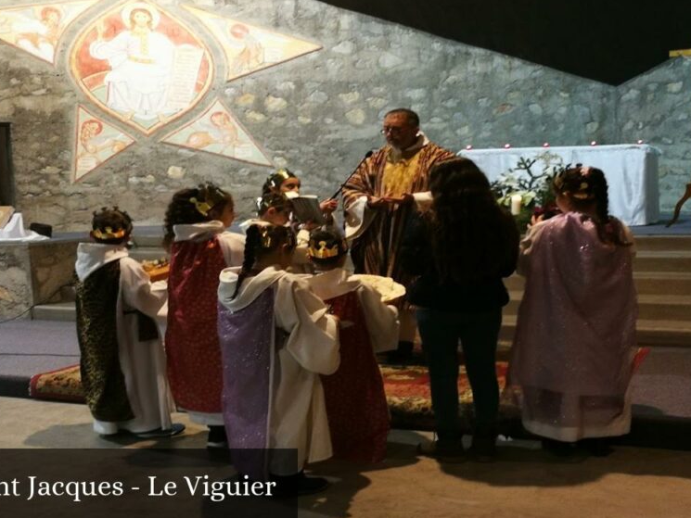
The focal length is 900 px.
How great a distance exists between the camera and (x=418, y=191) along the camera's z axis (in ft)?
17.5

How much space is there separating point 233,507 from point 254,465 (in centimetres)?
17

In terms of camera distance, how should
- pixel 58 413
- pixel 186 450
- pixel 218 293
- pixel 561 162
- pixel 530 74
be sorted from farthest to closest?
pixel 530 74 > pixel 561 162 > pixel 58 413 > pixel 186 450 > pixel 218 293

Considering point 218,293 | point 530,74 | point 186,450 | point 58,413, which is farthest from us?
point 530,74

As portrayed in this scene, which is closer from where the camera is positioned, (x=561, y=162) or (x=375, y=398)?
(x=375, y=398)

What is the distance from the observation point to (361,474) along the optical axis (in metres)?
3.85

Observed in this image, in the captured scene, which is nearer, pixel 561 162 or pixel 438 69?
pixel 561 162

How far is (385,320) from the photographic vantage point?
3.85 meters

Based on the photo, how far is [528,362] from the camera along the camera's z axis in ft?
13.1

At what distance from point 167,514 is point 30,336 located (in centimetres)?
411

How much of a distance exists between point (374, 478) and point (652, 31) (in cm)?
781

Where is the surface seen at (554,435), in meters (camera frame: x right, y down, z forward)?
(0.90, 0.76, 3.92)

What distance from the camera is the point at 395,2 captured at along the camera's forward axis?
10.8 m

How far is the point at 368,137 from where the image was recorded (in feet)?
36.3

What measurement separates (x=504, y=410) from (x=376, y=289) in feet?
3.20

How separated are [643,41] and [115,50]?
6.35 metres

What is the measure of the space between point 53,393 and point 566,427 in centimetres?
309

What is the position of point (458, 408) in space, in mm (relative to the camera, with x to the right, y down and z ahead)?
(505, 666, 4049)

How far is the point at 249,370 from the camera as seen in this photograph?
11.5 ft

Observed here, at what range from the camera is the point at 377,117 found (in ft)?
36.2

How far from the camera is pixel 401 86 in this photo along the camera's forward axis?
1091 cm

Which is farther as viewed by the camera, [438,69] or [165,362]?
[438,69]

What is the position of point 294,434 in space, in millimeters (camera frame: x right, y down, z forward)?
(-196, 673, 3470)
